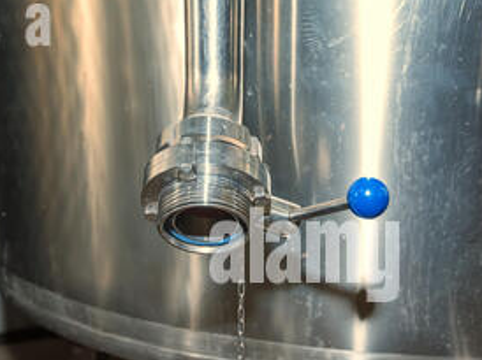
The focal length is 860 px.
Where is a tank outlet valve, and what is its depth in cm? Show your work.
Position in the image: (229, 188)
Endpoints: (145, 178), (386, 208)
Size in pixels = √((386 − 145)² + (208 − 178)²) = 243 px
Physical size ≈ 21.4 cm
Depth = focal length × physical size / size in pixels = 860 × 21.4 / 243 = 75.7 cm
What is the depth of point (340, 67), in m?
0.836
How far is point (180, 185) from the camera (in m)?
0.741
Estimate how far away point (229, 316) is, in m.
0.925
